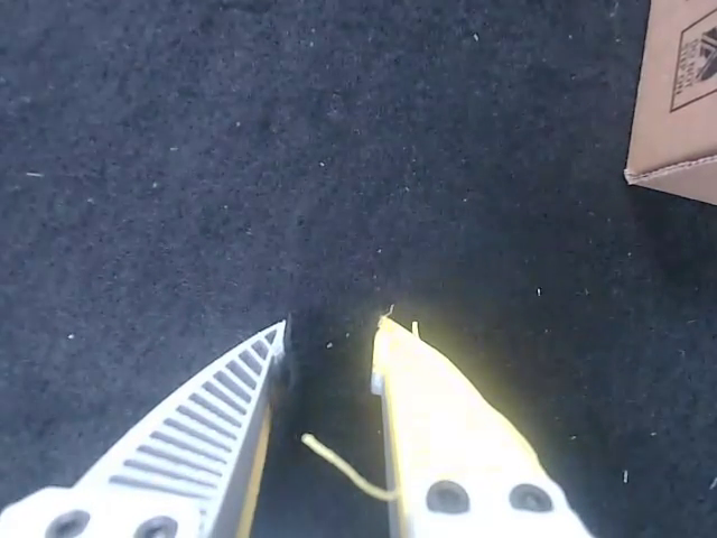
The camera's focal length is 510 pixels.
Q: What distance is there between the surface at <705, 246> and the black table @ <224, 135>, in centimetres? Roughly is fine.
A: 14cm
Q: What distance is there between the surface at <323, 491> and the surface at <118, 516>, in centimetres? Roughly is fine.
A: 8cm
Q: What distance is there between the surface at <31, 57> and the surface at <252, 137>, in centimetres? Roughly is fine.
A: 6cm
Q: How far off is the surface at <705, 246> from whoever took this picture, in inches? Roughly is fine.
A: 6in
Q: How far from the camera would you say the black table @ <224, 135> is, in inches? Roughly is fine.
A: 5in
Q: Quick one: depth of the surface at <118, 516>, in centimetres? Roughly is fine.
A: 6cm
